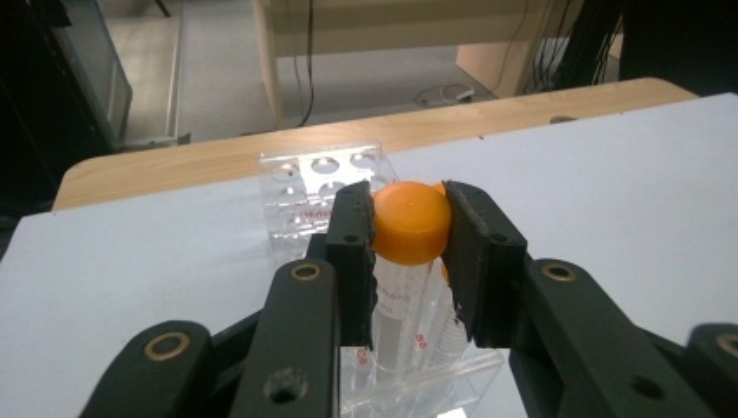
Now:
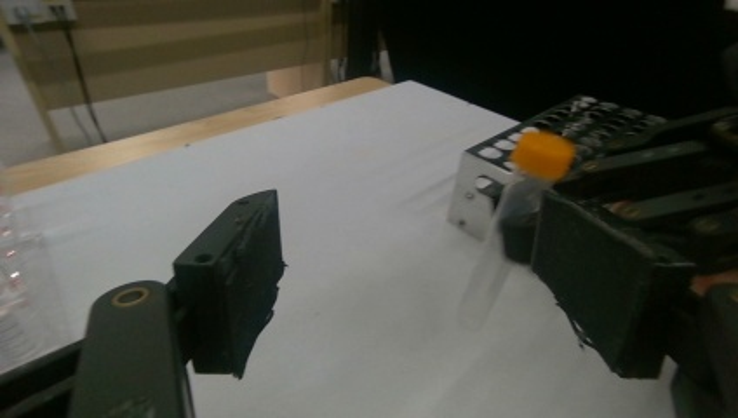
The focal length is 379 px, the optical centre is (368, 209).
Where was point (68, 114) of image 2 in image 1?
[291, 63]
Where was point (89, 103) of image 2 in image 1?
[310, 55]
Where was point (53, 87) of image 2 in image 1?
[286, 37]
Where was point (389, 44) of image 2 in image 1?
[629, 29]
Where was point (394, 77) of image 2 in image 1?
[621, 70]
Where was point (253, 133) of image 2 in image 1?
[549, 136]
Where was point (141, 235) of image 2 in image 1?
hidden
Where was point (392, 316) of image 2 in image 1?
out of view
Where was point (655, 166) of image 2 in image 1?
out of view
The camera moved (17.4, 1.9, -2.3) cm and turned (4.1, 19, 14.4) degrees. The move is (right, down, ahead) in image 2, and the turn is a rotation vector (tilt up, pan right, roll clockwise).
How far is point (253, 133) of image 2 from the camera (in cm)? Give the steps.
Match in image 1: (549, 136)
Lens distortion: small
Corrected for the turn = (549, 136) rotated by (-4.1, -19, -14.4) degrees = (394, 145)
Parallax in x = 394 - 253 = 141 px
Pixels from centre = 394 - 368 = 26 px
Depth = (focal length * move right - pixels from centre * move ahead) / parallax = (379 * 17.4 - 26 * (-2.3)) / 141 = (6594.6 - (-59.8)) / 141 = 6654.4 / 141 = 47.2 cm
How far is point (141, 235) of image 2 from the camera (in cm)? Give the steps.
Match in image 1: hidden, so can't triangulate
Depth by eye ~ 31.1 cm
